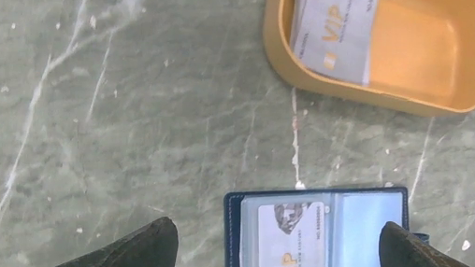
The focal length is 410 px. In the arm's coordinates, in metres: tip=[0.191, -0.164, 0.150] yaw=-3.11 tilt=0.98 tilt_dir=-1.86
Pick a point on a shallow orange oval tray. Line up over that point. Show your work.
Shallow orange oval tray: pixel (433, 31)
Going straight down, the gripper lands at: (195, 205)
Offset right in the picture ≈ 0.200 m
Offset up in the picture ≈ 0.153 m
Picture right, in the arm's axes = (cos(yaw), sin(yaw)) = (cos(-3.11), sin(-3.11)) = (-1.000, -0.032)
Picture up, in the arm's axes = (-sin(yaw), cos(yaw)) = (0.032, -1.000)
Move = offset right · picture right + offset up · picture up = 0.200 · (-1.000, -0.032) + 0.153 · (0.032, -1.000) = (-0.195, -0.159) m
Goal = tip + move = (0.191, -0.164) + (-0.195, -0.159) = (-0.004, -0.323) m
Distance to move = √((-0.195)² + (-0.159)²) = 0.252 m
Already lined up (within 0.02 m)? 0.252 ≥ 0.02, so no
